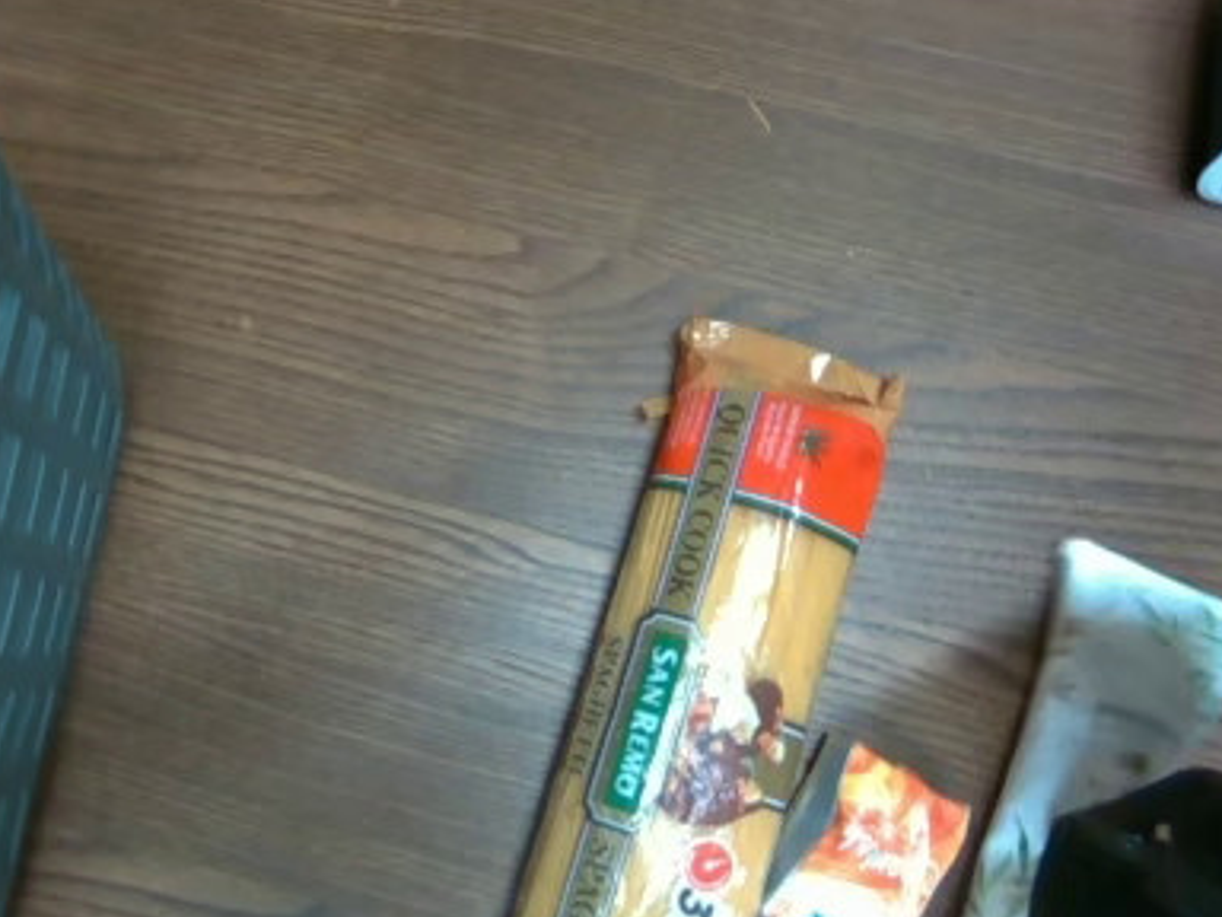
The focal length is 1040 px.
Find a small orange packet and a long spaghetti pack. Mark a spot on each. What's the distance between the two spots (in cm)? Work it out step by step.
Small orange packet: pixel (870, 842), depth ≈ 37.1 cm
Long spaghetti pack: pixel (679, 765), depth ≈ 37.1 cm
Difference in the image plane ≈ 7.5 cm
Depth difference = 37.1 − 37.1 = 0.0 cm
Total distance = √(difference in the image plane² + depth difference²) = √(7.5² + 0.0²) = 7.5 cm
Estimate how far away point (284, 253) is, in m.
0.440
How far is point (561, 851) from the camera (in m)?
0.378
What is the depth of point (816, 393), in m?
0.403
